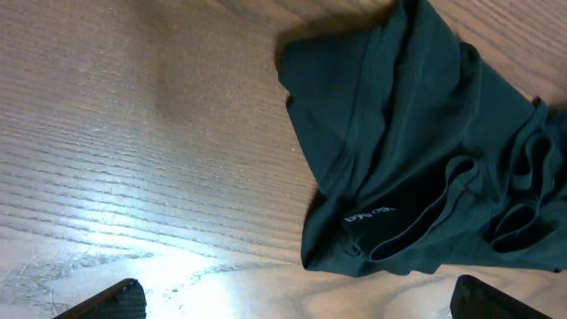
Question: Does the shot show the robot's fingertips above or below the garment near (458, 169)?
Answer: below

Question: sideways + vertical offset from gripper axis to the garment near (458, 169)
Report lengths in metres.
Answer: 0.156 meters right, 0.052 meters down

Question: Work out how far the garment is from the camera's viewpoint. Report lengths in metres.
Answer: roughly 0.300 meters

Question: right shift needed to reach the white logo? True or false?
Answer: true

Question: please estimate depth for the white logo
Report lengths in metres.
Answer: roughly 0.287 meters

